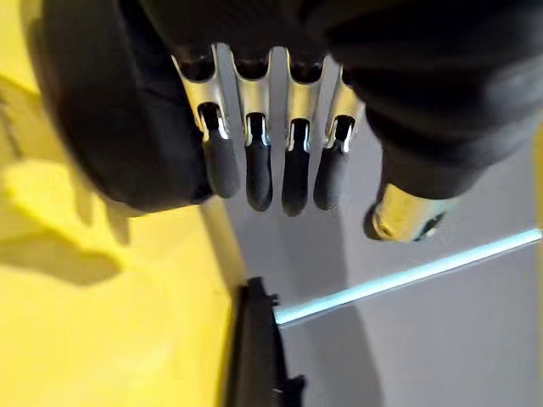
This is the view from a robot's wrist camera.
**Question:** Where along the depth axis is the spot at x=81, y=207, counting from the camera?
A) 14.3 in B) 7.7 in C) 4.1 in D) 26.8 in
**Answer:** C) 4.1 in

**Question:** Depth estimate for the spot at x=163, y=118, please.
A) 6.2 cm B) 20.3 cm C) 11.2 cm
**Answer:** C) 11.2 cm

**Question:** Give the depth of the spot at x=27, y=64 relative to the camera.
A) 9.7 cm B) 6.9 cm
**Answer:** A) 9.7 cm

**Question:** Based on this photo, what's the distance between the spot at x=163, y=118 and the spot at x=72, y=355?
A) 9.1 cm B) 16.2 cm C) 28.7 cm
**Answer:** A) 9.1 cm

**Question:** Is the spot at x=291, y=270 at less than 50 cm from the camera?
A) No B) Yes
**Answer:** A) No

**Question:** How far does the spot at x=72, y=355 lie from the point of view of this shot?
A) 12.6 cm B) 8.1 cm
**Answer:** B) 8.1 cm

